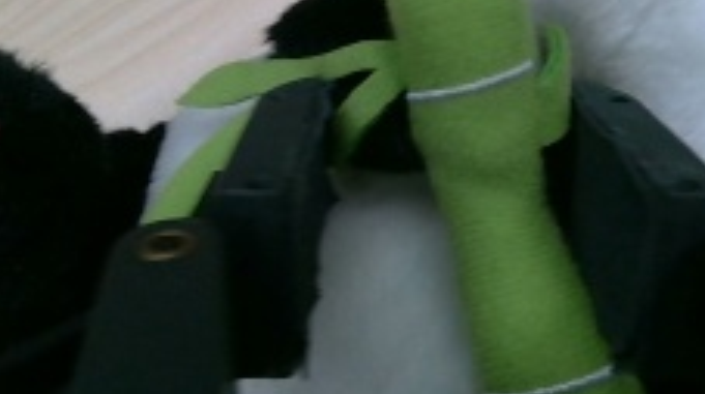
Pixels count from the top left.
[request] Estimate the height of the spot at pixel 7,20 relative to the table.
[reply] 0 mm.
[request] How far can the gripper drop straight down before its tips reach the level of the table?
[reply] 94 mm.
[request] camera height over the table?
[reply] 203 mm.
